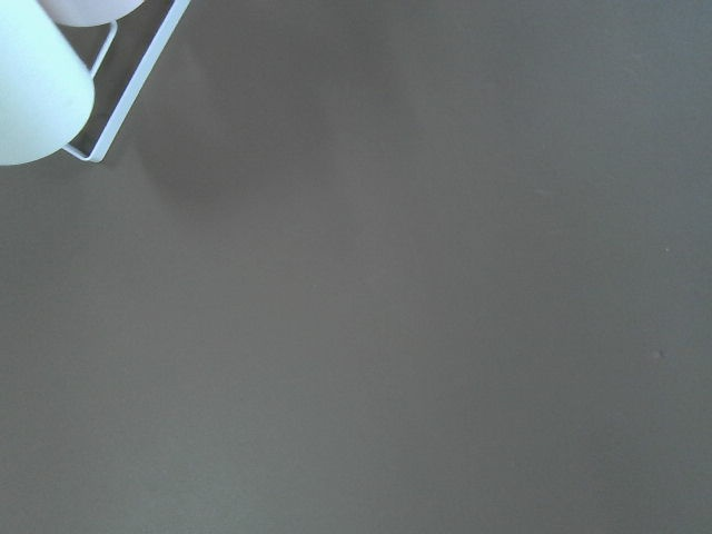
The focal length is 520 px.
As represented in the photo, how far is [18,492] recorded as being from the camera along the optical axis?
366mm

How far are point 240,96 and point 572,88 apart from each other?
21.1 cm

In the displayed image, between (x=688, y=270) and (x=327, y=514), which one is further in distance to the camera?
(x=327, y=514)

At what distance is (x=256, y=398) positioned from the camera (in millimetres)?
355

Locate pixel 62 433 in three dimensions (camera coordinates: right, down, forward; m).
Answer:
(-0.205, 0.114, 0.361)

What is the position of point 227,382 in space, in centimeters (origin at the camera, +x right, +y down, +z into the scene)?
(-8.8, 7.7, 35.4)

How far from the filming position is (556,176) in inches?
13.13

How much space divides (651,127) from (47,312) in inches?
16.39

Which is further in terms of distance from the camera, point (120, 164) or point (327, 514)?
point (327, 514)

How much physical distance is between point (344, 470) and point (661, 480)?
21.7 centimetres

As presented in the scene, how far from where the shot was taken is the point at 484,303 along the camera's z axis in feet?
1.124

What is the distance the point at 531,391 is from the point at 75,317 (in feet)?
1.026

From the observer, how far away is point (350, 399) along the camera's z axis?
0.353 metres

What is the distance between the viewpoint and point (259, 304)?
0.347 m

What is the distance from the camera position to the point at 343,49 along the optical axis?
32.8 centimetres

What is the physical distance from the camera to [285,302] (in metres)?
0.347

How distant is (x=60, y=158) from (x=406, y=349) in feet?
0.852

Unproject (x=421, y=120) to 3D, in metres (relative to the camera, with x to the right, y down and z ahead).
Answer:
(0.041, -0.096, 0.331)

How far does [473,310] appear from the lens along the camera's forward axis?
1.127ft

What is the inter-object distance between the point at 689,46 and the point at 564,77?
80 mm
